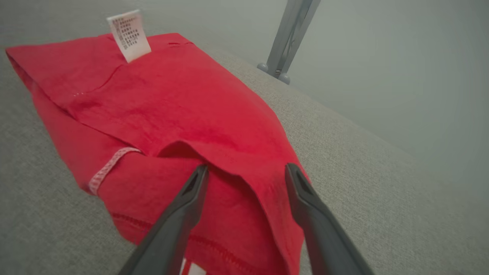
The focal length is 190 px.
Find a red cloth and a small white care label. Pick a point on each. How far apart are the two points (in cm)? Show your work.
Red cloth: at (165, 105), depth ≈ 14.0 cm
Small white care label: at (126, 22), depth ≈ 13.5 cm
Difference across the image ≈ 6.7 cm
Depth difference = 14.0 - 13.5 = 0.5 cm
Total distance = √(difference across the image² + depth difference²) = √(6.7² + 0.5²) = 6.7 cm
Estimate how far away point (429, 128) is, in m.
0.468
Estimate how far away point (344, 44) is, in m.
0.466
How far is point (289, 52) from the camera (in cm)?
55.4
